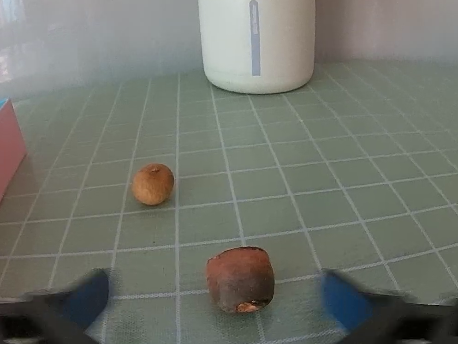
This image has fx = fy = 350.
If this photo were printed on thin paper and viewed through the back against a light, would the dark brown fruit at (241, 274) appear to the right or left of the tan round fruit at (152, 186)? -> left
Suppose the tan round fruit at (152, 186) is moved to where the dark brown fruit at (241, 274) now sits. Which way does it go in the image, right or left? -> right
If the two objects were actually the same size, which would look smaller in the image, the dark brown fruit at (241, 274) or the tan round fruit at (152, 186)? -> the tan round fruit
